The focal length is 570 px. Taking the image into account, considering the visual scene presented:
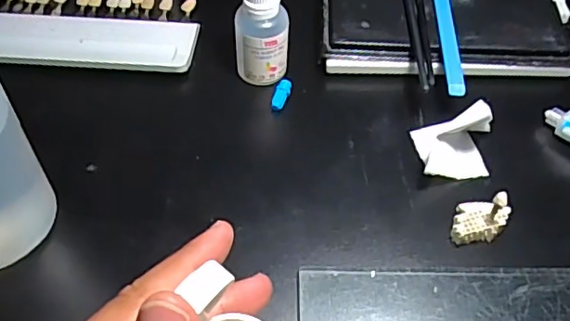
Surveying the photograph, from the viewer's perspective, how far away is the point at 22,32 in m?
0.359

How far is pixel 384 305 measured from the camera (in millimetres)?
260

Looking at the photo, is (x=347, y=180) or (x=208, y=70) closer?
(x=347, y=180)

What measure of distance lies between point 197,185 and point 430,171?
12.1 cm

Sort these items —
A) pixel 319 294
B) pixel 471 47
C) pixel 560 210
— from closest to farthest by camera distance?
pixel 319 294 → pixel 560 210 → pixel 471 47

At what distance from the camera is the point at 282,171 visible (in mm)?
308

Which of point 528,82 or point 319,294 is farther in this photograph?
point 528,82

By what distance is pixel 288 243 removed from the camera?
27.9 centimetres

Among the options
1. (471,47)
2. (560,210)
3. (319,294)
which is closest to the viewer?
(319,294)

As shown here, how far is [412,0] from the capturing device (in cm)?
36.6

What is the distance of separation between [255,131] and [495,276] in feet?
0.481

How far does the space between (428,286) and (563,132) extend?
12.5 cm

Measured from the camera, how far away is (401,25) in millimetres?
352

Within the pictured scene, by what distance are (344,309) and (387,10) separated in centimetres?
19.5

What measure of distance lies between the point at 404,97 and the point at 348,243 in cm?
10.9

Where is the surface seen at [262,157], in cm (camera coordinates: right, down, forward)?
(-1.2, -0.2, 31.4)

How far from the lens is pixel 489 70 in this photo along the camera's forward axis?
0.348 meters

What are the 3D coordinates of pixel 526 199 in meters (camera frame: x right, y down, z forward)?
(0.127, 0.020, 0.302)

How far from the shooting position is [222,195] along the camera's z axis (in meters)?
0.297

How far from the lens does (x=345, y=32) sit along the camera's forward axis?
35.1 centimetres

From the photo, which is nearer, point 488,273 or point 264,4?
point 488,273

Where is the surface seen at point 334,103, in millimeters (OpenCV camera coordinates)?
(30, -34, 342)
